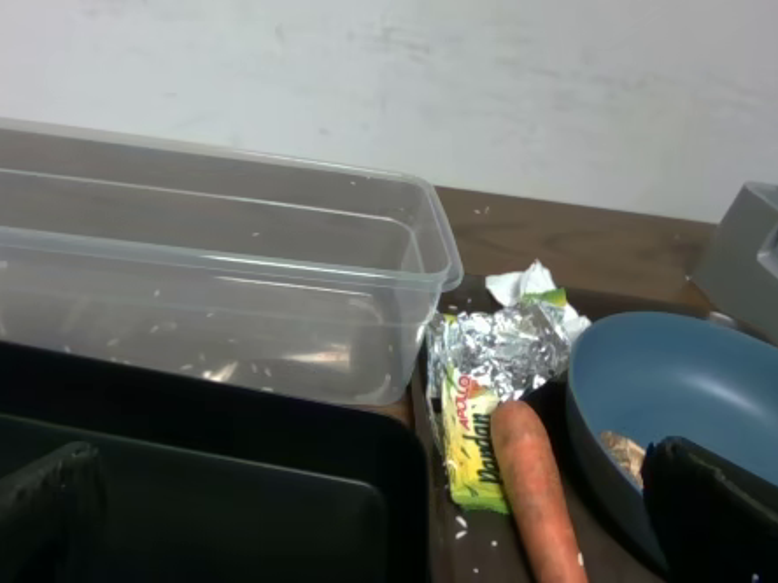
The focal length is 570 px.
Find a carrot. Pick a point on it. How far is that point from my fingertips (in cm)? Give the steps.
Where the fingertips would meet: pixel (371, 470), depth ≈ 9.5 cm
Carrot: pixel (523, 450), depth ≈ 29.1 cm
Ahead = object depth − fingertip depth = 29.1 − 9.5 = 19.6 cm
Right of the fingertips ≈ 7.6 cm
Down from the fingertips ≈ 6.0 cm
Distance = √(ahead² + right² + down²) = √(19.6² + 7.6² + 6.0²) = 21.9 cm
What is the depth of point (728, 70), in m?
0.60
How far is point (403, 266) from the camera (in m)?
0.39
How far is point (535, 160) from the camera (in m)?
0.63
